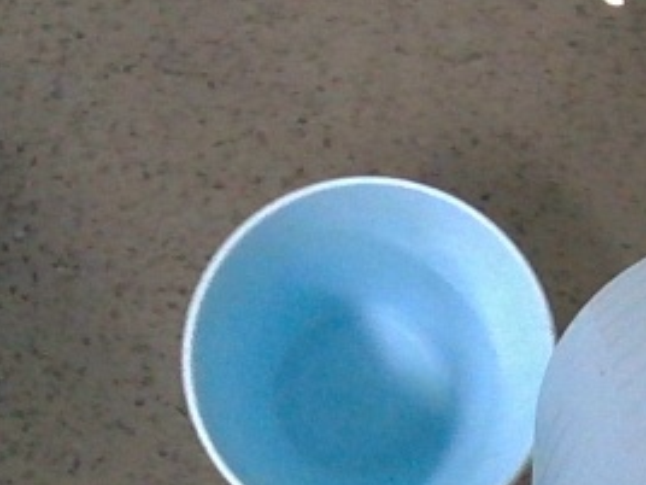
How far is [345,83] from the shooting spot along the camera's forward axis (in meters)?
0.30

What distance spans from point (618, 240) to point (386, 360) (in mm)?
83

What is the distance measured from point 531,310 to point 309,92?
12.3 cm

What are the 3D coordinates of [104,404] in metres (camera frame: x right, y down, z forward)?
(-0.058, 0.044, 0.269)

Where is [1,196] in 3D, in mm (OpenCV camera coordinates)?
(-89, -12, 284)

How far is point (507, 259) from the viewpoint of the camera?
0.20 metres

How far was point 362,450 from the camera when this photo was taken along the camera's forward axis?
259 millimetres

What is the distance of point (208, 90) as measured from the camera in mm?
296

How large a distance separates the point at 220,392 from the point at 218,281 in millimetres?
28

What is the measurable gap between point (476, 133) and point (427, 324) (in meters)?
0.07

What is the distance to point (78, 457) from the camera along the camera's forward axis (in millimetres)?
265

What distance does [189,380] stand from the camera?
19.2cm

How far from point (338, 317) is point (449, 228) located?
0.06 metres

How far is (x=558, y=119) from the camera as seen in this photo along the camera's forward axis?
0.30 m

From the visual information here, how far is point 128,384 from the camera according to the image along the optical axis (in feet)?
0.89

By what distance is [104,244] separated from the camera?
0.924ft

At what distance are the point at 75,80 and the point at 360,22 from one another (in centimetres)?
8.6

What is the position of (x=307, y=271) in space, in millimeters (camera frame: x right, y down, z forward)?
(-3, 7, 235)
